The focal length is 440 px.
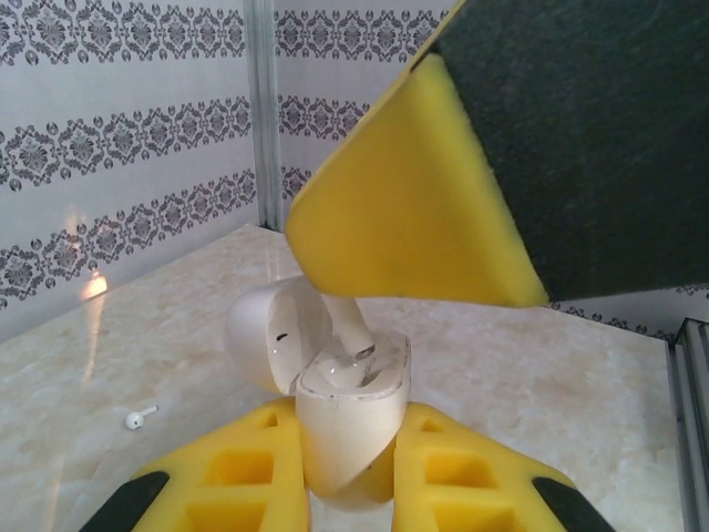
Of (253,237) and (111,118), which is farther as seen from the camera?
(253,237)

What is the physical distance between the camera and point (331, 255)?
73mm

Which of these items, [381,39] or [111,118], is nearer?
[111,118]

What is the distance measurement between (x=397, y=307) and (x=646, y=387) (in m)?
0.306

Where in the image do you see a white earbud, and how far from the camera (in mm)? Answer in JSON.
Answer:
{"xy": [350, 329], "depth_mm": 90}

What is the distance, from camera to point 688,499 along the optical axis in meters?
0.368

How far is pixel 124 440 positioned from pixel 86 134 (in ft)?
1.302

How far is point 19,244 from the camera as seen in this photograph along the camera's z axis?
1.733 ft

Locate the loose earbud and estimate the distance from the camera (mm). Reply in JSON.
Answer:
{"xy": [137, 418], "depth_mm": 417}

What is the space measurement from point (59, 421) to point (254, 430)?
17.87 inches

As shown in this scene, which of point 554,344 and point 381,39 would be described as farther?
point 381,39

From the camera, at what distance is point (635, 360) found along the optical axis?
1.707 ft

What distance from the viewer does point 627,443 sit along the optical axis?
41.2 cm

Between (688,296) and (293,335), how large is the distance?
0.691m

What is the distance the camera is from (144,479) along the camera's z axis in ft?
0.197

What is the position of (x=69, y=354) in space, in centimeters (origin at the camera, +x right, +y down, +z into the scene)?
(-32.8, 10.0, 50.9)

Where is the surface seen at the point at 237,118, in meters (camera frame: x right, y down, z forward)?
(-0.197, -0.273, 0.782)

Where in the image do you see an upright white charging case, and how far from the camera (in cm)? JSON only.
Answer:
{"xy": [346, 416], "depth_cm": 7.4}

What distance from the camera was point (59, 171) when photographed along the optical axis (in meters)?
0.549

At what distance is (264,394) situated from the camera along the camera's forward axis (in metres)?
0.462
